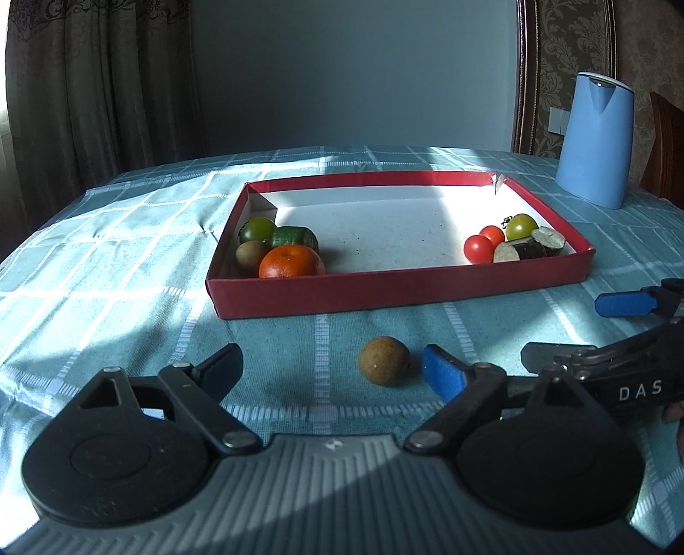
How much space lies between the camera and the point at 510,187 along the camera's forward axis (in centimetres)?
34.6

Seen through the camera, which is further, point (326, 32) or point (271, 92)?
point (271, 92)

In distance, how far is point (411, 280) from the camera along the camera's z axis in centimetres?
19.5

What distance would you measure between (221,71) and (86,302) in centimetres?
119.3

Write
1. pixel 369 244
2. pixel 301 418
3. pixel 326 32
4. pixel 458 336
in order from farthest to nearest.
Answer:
1. pixel 326 32
2. pixel 369 244
3. pixel 458 336
4. pixel 301 418

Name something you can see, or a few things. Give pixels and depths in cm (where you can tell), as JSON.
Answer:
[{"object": "green tomato-like fruit", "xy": [257, 229], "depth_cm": 25.1}, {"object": "small brown fruit", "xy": [384, 361], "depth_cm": 15.3}, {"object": "checked tablecloth", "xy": [128, 265], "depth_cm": 26.7}, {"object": "red tray", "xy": [385, 295], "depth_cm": 20.0}, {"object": "blue jug", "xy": [597, 141]}]

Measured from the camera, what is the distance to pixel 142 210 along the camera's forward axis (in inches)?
14.89

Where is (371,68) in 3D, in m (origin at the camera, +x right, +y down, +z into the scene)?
(0.133, -0.717, 0.957)

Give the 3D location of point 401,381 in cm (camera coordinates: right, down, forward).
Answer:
(3.6, 6.0, 16.2)

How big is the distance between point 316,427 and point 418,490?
100 mm

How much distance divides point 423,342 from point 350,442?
13.7 centimetres

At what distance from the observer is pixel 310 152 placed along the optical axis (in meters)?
0.585

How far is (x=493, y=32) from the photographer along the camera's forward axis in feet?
2.493

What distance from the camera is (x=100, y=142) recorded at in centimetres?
67.4

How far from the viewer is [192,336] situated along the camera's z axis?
192 millimetres

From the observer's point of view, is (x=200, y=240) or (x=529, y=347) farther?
(x=200, y=240)

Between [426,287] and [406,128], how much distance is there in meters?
1.024

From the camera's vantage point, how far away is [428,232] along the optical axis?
0.981 ft
